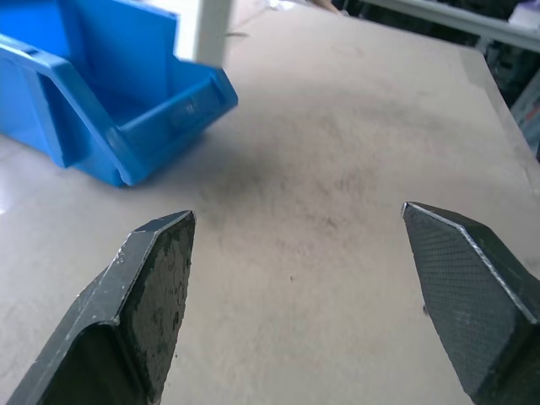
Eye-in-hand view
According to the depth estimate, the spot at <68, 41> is 27.1 cm from the camera.
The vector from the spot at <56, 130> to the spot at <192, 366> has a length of 14.4 cm.
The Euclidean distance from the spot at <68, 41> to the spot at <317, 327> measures 29.2 cm.
